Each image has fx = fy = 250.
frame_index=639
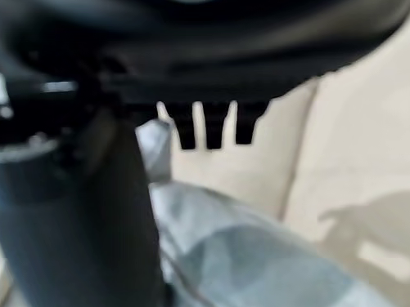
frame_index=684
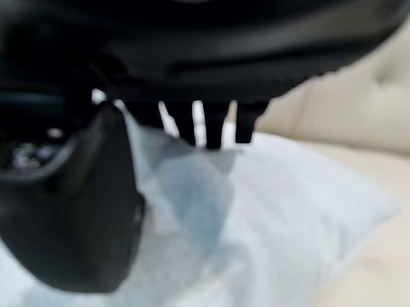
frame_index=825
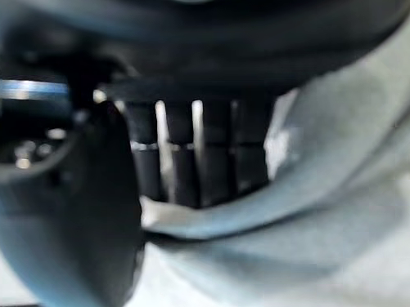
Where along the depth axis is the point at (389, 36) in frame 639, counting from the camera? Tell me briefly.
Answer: Roughly 6.0 centimeters from the viewpoint.
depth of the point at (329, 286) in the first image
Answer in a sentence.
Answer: The point at (329, 286) in the first image sits about 12.0 centimeters away.
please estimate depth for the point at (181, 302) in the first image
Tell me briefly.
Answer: Close to 11.5 centimeters.
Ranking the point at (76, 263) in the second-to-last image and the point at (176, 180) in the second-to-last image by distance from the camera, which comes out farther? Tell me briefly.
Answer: the point at (176, 180) in the second-to-last image
